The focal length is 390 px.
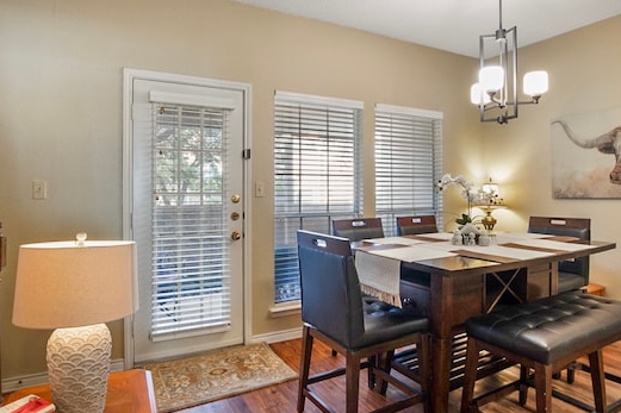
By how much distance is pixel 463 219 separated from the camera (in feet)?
8.48

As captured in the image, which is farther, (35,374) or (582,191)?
(582,191)

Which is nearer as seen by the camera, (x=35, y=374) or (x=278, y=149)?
(x=35, y=374)

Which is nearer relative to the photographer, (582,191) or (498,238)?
(498,238)

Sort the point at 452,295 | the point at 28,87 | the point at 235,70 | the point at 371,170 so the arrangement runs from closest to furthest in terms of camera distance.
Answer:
the point at 452,295 → the point at 28,87 → the point at 235,70 → the point at 371,170

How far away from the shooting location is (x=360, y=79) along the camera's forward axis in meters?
3.57

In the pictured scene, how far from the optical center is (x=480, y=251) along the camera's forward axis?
87.5 inches

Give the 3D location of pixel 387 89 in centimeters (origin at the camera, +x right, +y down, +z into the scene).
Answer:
(74, -112, 374)

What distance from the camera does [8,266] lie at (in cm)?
238

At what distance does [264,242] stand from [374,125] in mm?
1541

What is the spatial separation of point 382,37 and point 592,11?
67.2 inches

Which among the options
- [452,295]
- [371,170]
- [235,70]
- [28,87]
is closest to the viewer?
[452,295]

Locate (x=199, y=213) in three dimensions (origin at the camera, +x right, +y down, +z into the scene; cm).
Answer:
(-82, 5, 286)

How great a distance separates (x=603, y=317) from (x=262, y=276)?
2.18m

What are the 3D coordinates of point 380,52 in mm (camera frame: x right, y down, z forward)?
(665, -1455, 3680)

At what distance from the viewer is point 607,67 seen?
3.34 metres

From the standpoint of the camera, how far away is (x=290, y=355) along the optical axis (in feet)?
9.57

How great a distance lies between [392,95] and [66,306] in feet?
10.9

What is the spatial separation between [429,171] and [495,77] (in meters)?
1.71

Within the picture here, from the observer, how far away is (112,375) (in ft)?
5.15

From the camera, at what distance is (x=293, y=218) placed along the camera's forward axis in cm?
329

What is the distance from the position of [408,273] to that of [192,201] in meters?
1.61

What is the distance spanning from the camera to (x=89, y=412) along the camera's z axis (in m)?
1.24
